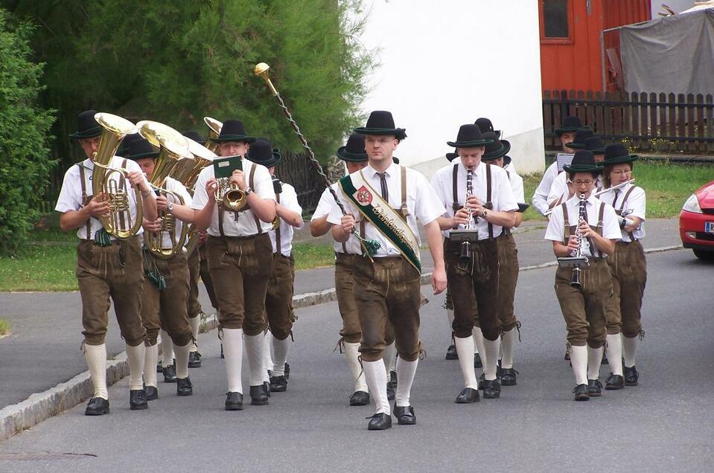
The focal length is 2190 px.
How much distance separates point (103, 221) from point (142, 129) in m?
1.24

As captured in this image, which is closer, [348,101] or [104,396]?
[104,396]

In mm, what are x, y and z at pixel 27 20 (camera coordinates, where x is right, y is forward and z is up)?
(-5208, 34669, 3423)

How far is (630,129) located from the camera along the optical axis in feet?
167

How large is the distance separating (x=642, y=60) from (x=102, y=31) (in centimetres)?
2256

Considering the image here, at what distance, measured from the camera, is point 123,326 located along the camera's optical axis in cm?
1620

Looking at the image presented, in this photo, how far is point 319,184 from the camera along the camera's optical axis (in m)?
43.5

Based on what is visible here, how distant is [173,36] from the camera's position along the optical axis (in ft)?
106

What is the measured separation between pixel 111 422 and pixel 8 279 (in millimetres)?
12628

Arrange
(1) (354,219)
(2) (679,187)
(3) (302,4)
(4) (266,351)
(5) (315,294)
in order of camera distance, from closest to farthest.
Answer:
1. (1) (354,219)
2. (4) (266,351)
3. (5) (315,294)
4. (3) (302,4)
5. (2) (679,187)

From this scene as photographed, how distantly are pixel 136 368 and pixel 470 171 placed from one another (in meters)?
2.92

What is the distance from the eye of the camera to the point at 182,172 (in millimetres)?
18254

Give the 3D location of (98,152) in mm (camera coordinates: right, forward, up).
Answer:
(-1805, 15306, 585)

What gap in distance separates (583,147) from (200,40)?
13.1 metres

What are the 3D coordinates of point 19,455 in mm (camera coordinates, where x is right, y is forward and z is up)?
(-2122, 13781, -1379)

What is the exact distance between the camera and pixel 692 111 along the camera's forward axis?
49.4 meters

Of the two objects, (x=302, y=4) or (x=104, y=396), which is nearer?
(x=104, y=396)

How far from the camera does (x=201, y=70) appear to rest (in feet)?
107

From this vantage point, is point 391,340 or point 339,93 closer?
point 391,340

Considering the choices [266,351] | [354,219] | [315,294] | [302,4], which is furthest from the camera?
[302,4]

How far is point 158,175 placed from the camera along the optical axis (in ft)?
54.9

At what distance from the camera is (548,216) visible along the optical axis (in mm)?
18881

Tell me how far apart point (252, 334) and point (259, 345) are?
17cm
